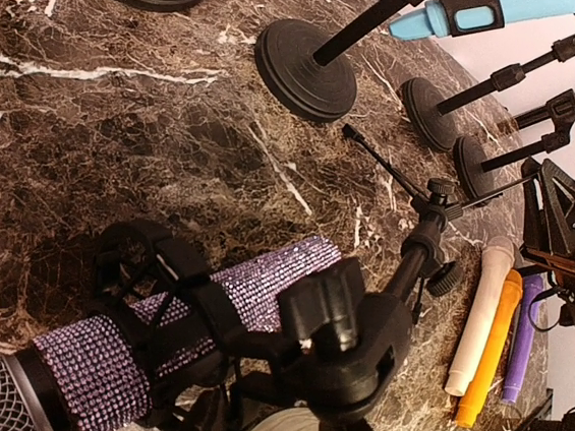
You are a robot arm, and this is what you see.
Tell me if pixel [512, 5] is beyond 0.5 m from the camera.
No.
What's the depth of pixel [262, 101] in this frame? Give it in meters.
Around 0.279 m.
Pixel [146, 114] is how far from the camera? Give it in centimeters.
Around 21.7 cm.
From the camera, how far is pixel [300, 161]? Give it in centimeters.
Around 28.7 cm.
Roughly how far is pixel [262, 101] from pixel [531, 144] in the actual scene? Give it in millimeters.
Around 383 mm.
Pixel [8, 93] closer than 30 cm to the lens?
Yes.
